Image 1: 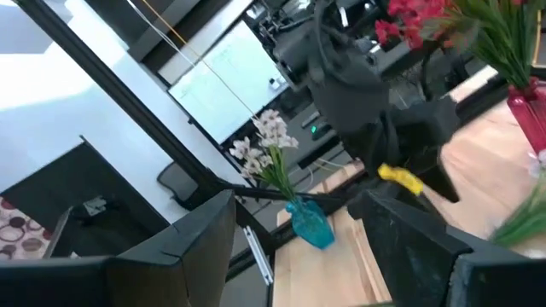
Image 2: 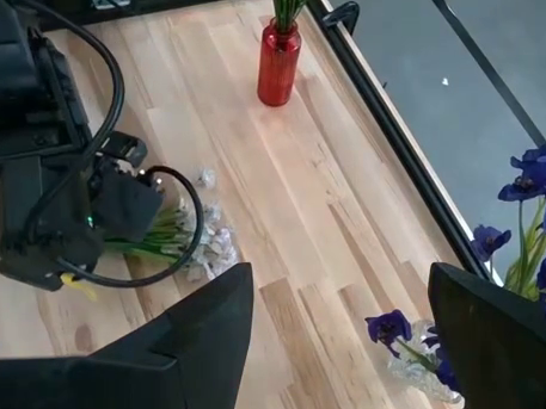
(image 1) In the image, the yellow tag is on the right.
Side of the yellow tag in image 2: left.
